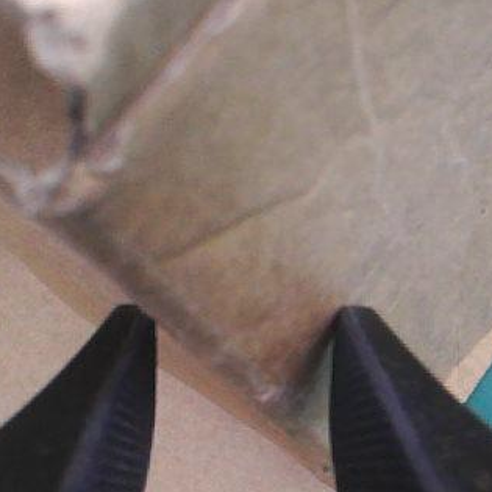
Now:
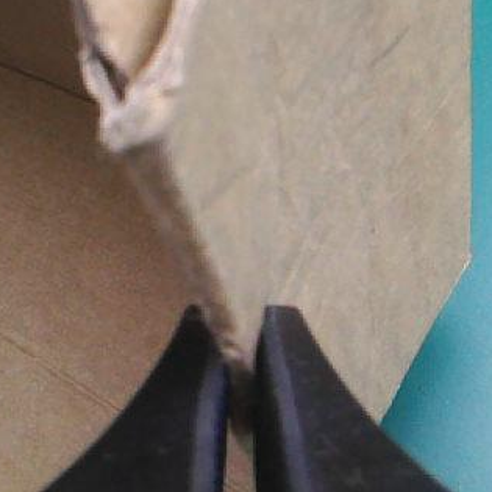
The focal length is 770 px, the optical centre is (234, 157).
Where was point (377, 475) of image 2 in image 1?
on the gripper
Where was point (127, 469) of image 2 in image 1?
on the gripper
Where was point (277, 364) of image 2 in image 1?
on the gripper
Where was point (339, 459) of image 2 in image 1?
on the gripper
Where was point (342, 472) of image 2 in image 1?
on the gripper
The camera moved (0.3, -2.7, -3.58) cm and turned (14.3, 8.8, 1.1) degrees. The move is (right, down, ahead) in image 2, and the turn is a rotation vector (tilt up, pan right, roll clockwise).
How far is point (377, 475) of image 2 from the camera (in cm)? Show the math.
Same point in image 1: it moves with the camera, so can't triangulate
Depth: about 7.5 cm
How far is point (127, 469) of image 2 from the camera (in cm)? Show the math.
Same point in image 1: it moves with the camera, so can't triangulate
Depth: about 7.5 cm
